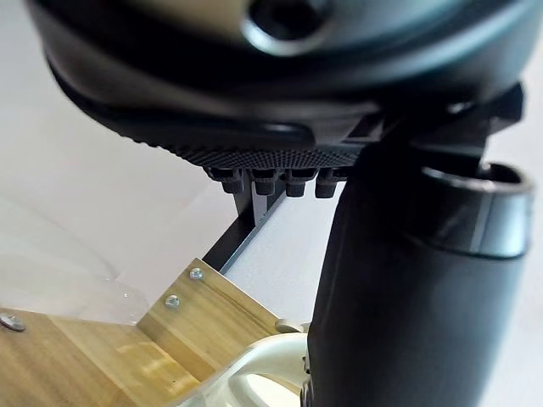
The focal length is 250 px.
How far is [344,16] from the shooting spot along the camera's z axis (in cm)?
3.7

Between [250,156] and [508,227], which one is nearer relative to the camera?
[508,227]

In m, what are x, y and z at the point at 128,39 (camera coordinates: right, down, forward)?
(-0.025, -0.029, 0.041)

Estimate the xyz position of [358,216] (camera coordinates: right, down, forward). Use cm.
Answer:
(1.7, 0.0, 5.5)

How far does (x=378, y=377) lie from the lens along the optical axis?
0.050 m

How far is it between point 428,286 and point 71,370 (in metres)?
0.153

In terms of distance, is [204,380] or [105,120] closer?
[105,120]

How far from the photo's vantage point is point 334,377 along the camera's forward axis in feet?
0.197

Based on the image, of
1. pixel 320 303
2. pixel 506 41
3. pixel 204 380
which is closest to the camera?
pixel 506 41

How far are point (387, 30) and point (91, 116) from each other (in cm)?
6.2

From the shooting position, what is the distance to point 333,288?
6.3 centimetres

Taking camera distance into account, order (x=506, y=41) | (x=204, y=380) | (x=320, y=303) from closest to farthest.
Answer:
(x=506, y=41) < (x=320, y=303) < (x=204, y=380)

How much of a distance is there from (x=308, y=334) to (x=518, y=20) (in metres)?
0.076

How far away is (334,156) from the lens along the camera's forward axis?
0.066 metres

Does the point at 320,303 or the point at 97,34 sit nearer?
the point at 97,34

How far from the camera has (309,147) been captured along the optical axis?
0.202 ft

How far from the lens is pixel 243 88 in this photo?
4.6 cm

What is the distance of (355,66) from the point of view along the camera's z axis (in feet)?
0.137

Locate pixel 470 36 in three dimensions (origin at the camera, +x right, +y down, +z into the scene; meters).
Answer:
(0.028, -0.027, 0.037)

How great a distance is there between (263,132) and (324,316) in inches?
1.84

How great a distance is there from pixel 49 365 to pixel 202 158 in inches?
4.85

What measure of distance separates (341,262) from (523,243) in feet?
0.115

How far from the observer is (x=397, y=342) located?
0.046m
